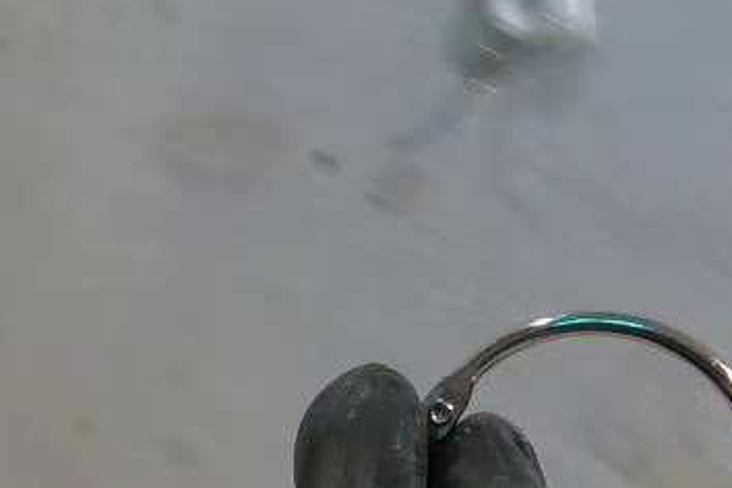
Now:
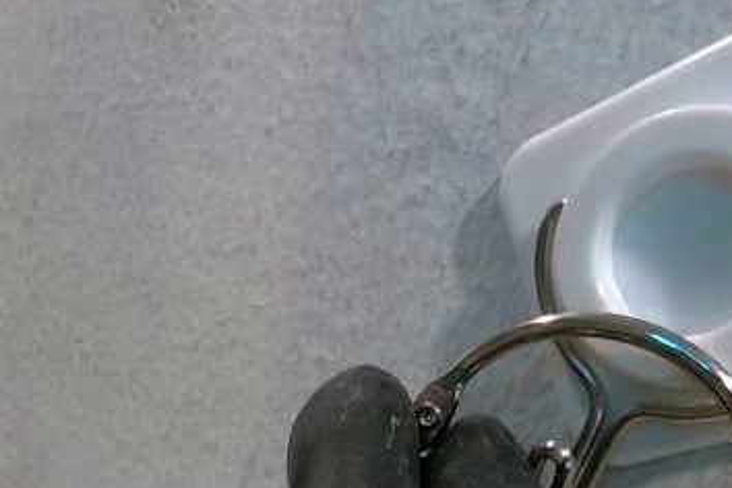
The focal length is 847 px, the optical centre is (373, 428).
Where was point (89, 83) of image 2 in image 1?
out of view
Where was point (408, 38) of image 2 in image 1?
out of view
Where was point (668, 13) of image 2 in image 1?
out of view
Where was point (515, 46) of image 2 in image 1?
out of view
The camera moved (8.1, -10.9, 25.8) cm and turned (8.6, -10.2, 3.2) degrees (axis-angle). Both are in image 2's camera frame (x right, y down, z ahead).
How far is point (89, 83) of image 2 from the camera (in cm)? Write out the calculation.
Match in image 1: out of view, so can't triangulate
Estimated depth ~ 15.9 cm
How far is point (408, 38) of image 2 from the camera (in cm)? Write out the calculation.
Match in image 1: out of view, so can't triangulate
Estimated depth ~ 11.6 cm
